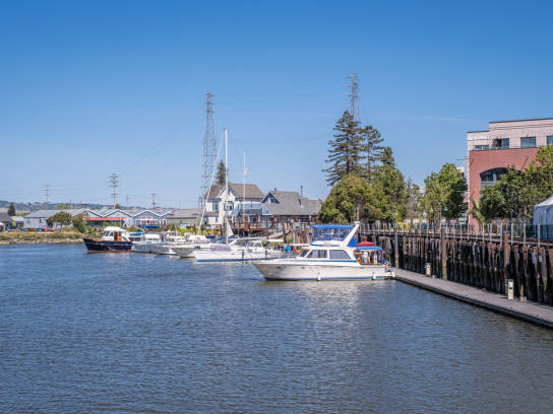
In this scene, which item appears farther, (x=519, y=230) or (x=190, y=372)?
(x=519, y=230)

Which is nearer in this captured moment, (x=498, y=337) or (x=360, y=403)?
(x=360, y=403)

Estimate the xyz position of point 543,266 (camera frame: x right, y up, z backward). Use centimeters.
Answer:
(1190, -265, -2702)

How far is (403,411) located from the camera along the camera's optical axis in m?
17.3

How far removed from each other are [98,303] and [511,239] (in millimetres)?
26116

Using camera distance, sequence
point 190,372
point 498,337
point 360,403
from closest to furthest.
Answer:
point 360,403
point 190,372
point 498,337

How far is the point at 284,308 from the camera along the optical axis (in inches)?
1358

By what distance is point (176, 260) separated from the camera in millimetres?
76668

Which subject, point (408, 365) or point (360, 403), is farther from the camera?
point (408, 365)

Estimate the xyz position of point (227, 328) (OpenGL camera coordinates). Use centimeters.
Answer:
(-237, -584, -2918)

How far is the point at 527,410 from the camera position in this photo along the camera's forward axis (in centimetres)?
1699

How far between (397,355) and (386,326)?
575cm

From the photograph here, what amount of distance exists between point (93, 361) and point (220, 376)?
18.2 ft

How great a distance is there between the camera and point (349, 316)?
31971 millimetres

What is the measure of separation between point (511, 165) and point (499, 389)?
48.6 m

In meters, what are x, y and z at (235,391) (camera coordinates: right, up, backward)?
(-1.31, -5.87, -19.30)

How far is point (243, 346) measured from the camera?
2522 cm

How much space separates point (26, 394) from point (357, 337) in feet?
45.0

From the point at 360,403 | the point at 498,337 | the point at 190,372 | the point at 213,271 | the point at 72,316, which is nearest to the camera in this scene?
the point at 360,403

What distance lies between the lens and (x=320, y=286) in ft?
144

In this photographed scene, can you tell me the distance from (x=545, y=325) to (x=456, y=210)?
2221 inches

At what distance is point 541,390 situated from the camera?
18.6 metres

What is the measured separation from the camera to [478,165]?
6998 cm
